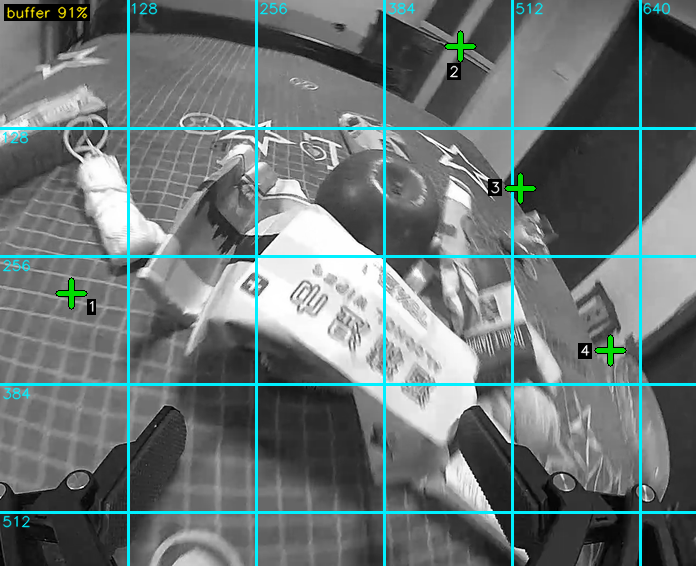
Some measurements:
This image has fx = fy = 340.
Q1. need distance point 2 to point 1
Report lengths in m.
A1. 2.52

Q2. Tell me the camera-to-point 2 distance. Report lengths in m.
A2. 1.81

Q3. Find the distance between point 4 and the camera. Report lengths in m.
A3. 1.13

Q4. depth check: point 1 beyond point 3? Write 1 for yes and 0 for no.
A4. 0

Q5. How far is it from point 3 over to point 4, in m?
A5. 1.23

